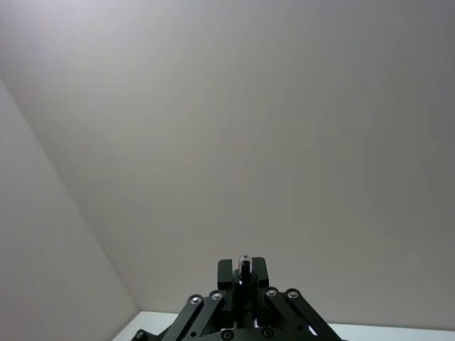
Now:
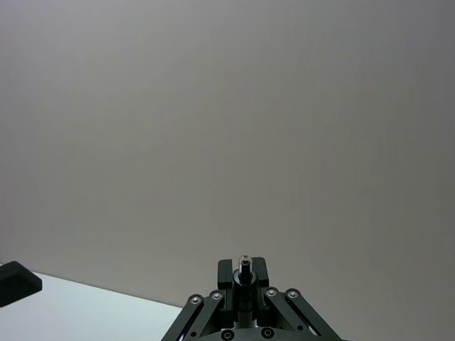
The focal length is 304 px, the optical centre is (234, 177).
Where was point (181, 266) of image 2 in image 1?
[285, 288]
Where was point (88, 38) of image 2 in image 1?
[154, 123]
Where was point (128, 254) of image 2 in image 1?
hidden
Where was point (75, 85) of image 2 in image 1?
[155, 161]
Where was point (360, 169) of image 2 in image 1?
[423, 160]
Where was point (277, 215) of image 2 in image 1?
[357, 222]
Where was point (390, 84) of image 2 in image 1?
[424, 75]
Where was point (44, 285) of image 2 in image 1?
hidden
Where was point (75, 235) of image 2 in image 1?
[189, 280]
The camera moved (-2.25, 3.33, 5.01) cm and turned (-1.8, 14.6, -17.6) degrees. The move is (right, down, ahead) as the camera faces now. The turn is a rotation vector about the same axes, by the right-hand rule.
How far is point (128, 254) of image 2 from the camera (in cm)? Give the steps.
In image 1: hidden, so can't triangulate
Depth ≈ 57.7 cm
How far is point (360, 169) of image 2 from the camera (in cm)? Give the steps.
In image 1: (423, 160)
Lens distortion: small
Without the rotation = (423, 160) rotated by (1.8, -14.6, 17.6) degrees = (328, 193)
Shift in x = 328 − 360 = -32 px
Pixels from centre = 328 − 234 = 94 px
Depth = (focal length × move right − pixels from centre × move ahead) / shift = (304 × (-2.25) − 94 × 5.01) / (-32) = (-684 − 470.94) / (-32) = -1154.94 / (-32) = 36.1 cm
